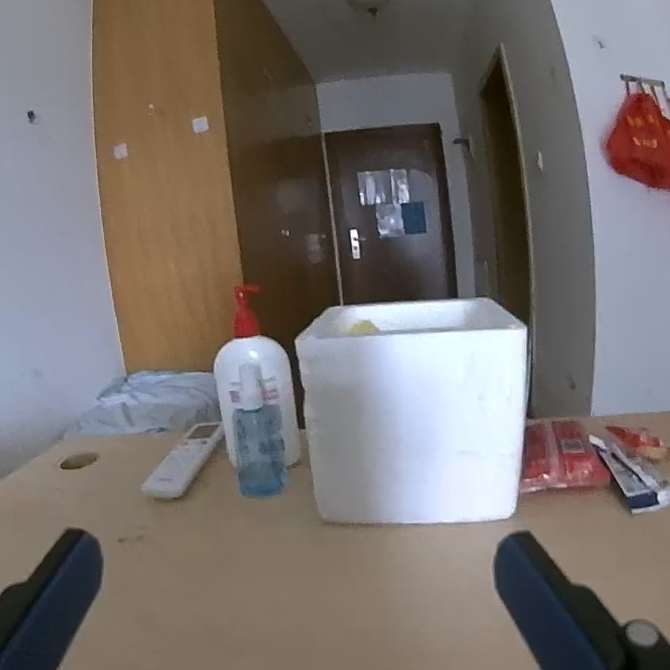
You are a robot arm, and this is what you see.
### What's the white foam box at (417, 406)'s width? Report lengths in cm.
17.2cm

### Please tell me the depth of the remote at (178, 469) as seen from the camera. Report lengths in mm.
498mm

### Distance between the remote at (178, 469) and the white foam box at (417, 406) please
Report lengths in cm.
27.7cm

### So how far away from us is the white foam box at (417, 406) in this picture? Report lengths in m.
0.343m

